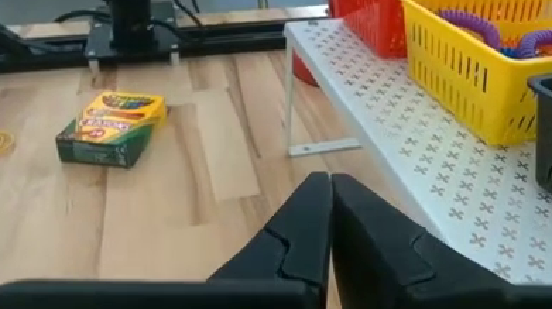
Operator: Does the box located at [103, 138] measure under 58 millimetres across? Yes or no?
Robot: no
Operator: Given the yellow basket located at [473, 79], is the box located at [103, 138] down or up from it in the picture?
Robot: down
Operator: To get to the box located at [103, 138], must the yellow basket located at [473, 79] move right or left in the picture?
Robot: left
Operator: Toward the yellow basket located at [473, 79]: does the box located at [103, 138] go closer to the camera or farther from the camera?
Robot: closer
